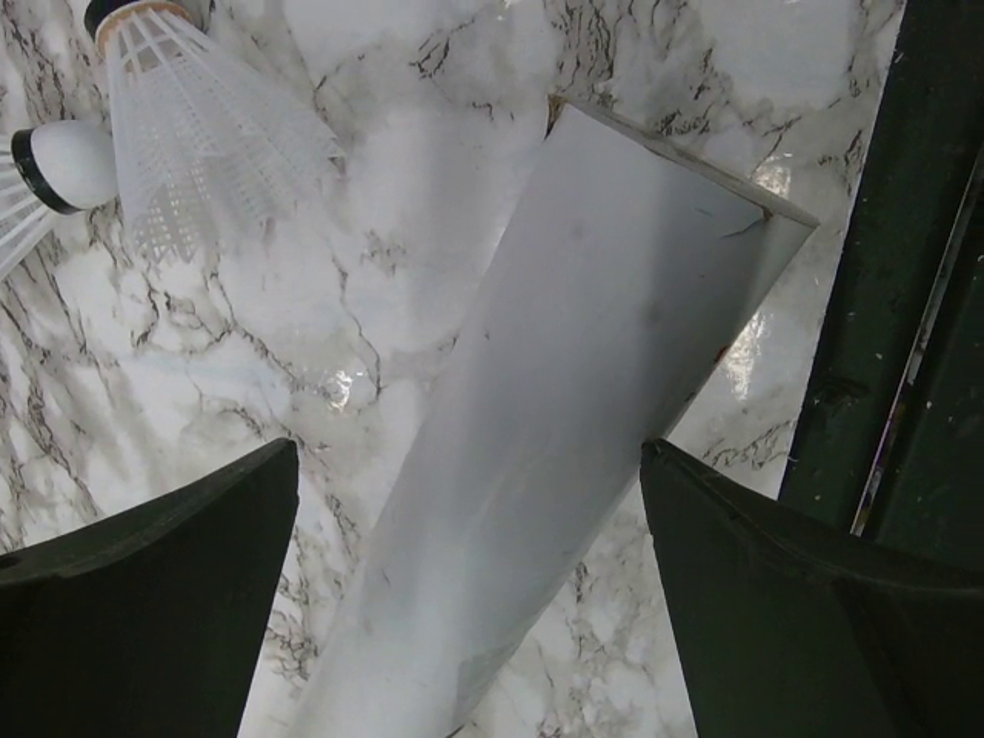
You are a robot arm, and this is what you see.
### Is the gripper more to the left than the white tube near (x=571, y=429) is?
yep

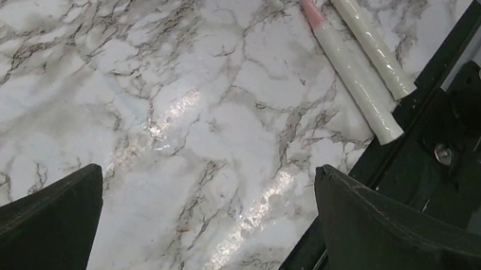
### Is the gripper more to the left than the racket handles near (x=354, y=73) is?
yep

